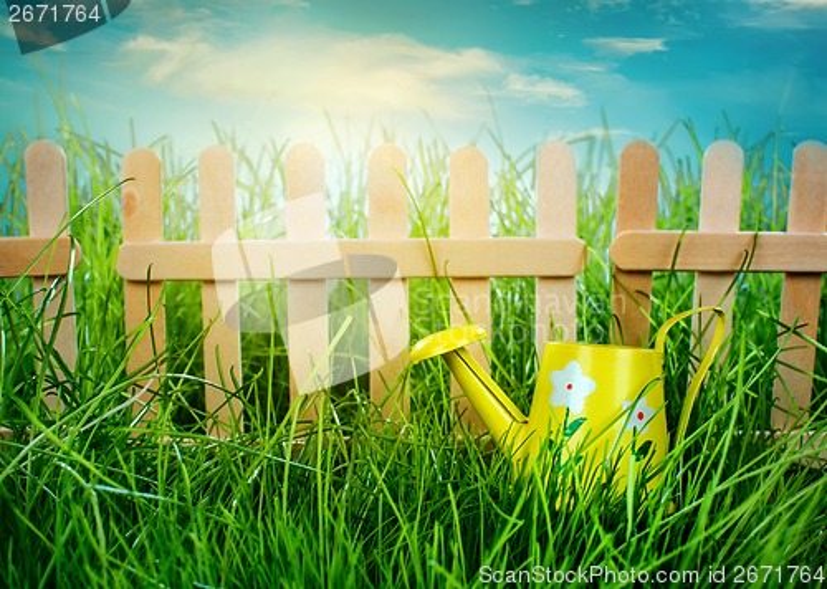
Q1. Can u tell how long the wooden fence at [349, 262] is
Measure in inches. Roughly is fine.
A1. 5 inches

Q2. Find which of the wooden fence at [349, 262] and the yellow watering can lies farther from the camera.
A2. The wooden fence

